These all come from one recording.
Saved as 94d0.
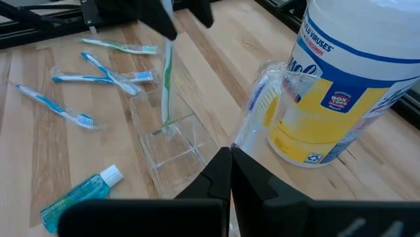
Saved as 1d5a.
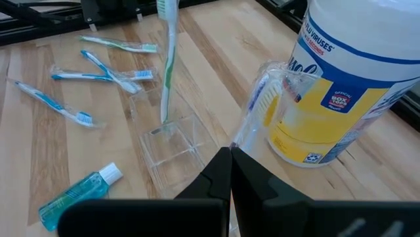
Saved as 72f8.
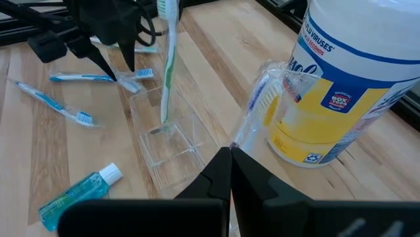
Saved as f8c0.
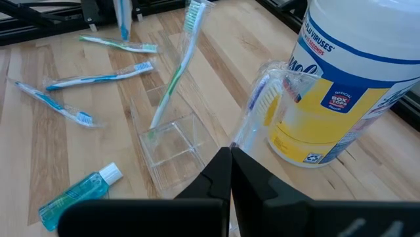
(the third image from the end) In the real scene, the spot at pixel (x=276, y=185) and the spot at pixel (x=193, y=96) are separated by 31 cm, point to point.
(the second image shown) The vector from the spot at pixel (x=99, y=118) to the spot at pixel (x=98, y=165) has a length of 8 cm.
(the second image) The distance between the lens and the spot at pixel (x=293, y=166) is 29 cm.
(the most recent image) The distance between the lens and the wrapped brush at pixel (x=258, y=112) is 15 cm.
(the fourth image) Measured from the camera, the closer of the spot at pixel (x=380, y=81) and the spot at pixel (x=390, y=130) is the spot at pixel (x=380, y=81).
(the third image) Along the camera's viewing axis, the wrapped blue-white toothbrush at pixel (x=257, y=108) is 15 cm out.
